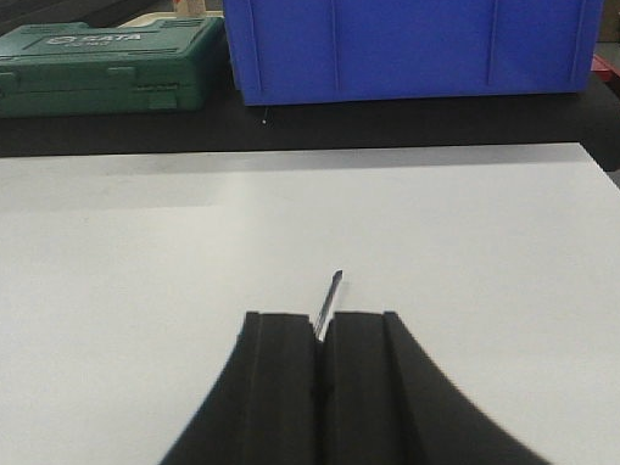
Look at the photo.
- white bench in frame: YES.
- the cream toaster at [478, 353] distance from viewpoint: Can't see any cream toaster.
